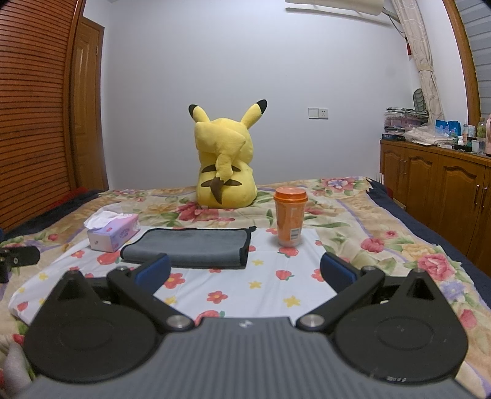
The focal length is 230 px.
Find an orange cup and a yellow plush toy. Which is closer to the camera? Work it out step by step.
Orange cup: at (290, 200), depth ≈ 50.7 cm
Yellow plush toy: at (224, 143), depth ≈ 79.5 cm
Comparison: 50.7 < 79.5
Closer to the camera: orange cup
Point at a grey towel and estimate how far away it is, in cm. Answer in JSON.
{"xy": [193, 248], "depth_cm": 51.1}
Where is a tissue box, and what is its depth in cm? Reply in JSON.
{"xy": [108, 238], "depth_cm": 50.0}
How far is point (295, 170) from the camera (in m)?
1.86
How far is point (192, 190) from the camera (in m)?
1.14
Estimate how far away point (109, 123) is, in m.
1.78
